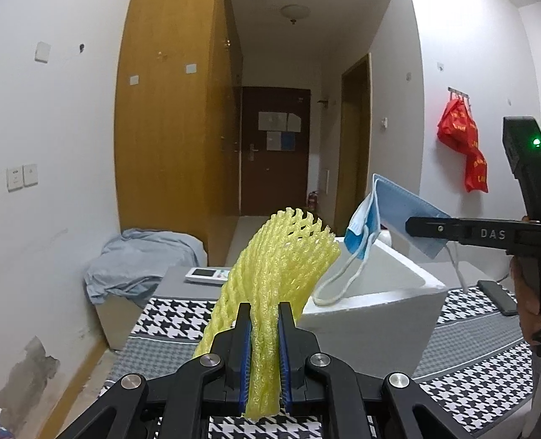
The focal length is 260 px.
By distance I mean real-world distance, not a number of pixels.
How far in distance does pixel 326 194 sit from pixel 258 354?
3497mm

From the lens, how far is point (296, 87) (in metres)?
3.638

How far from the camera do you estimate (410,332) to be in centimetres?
22.0

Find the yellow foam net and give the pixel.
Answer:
[278, 266]

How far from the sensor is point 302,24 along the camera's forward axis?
2335mm

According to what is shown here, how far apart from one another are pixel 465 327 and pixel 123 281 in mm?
1245

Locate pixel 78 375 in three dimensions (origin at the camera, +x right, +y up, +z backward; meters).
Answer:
(-0.948, -0.743, -0.826)

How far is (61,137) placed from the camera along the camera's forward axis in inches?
32.91

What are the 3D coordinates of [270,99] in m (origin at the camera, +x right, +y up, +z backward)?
(0.016, 1.857, -3.682)

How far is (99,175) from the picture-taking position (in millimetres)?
1206

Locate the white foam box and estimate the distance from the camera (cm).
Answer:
(379, 312), 20.2 cm

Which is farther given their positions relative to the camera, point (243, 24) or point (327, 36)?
point (327, 36)

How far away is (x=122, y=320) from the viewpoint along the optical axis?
1052 mm

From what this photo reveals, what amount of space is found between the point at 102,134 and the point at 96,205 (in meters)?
0.408

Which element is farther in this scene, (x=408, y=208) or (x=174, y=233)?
(x=174, y=233)

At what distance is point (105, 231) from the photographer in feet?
4.202

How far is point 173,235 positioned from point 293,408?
4.891 feet

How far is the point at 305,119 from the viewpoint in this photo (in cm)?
377.5

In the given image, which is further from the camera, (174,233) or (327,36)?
(327,36)
